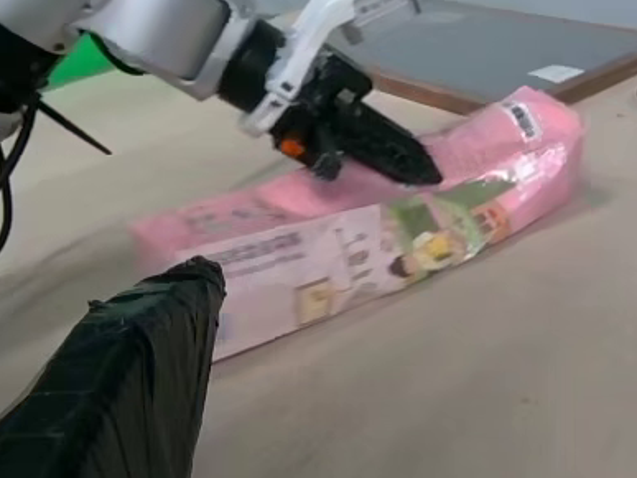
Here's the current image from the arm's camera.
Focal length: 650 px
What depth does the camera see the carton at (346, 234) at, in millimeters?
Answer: Somewhere near 330 millimeters.
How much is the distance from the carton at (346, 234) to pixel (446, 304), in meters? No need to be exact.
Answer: Just about 0.06 meters.
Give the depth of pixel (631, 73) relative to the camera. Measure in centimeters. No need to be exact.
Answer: 59 centimeters, roughly.
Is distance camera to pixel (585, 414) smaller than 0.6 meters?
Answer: yes
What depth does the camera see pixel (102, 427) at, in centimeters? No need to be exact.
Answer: Its depth is about 6 centimeters.
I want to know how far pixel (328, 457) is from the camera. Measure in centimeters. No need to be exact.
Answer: Somewhere near 26 centimeters.
